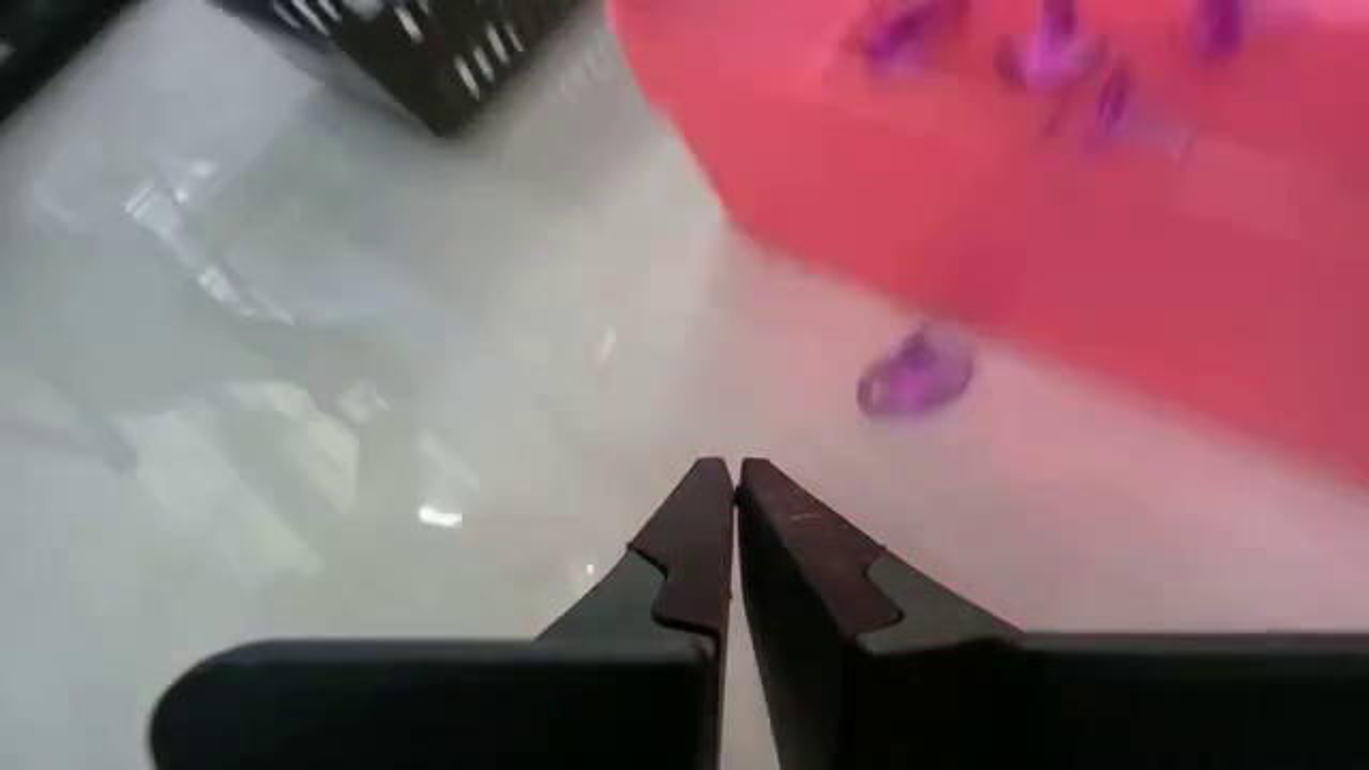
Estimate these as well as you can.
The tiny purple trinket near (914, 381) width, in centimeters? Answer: 1.5 cm
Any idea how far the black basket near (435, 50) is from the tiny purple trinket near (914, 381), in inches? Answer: 6.1 in
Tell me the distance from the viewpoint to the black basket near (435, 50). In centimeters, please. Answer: 19.2 cm
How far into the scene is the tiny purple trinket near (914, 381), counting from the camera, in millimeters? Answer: 148 mm
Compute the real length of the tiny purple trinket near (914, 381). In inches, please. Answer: 1.0 in
